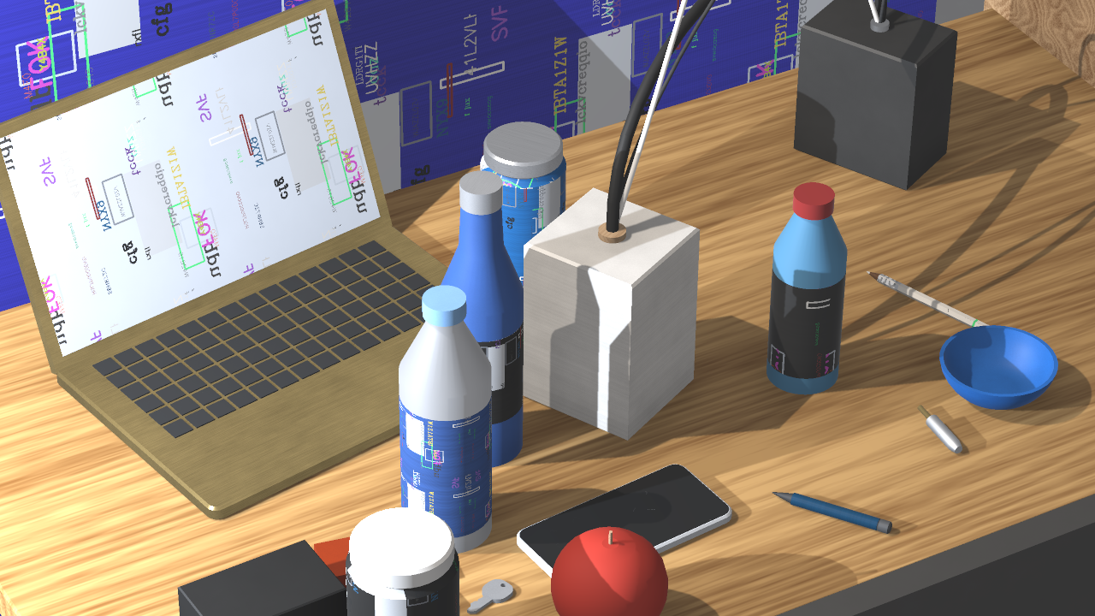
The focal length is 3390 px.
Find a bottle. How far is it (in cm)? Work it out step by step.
Pixel: (447, 421)
Edge pixels: (399, 419), (491, 419)
Apparent span = 491 − 399 = 92 px
True span ≈ 6.3 cm
Depth = focal length × true span ÷ apparent span = 3390 × 6.3 ÷ 92 = 232.1 cm
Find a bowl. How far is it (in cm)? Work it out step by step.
Pixel: (997, 366)
Edge pixels: (942, 367), (1057, 367)
Apparent span = 1057 − 942 = 115 px
True span ≈ 8.6 cm
Depth = focal length × true span ÷ apparent span = 3390 × 8.6 ÷ 115 = 253.5 cm
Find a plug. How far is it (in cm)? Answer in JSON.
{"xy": [941, 431], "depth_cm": 249.1}
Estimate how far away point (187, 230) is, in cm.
258.6
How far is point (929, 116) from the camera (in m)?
2.74
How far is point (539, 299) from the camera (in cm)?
247.1
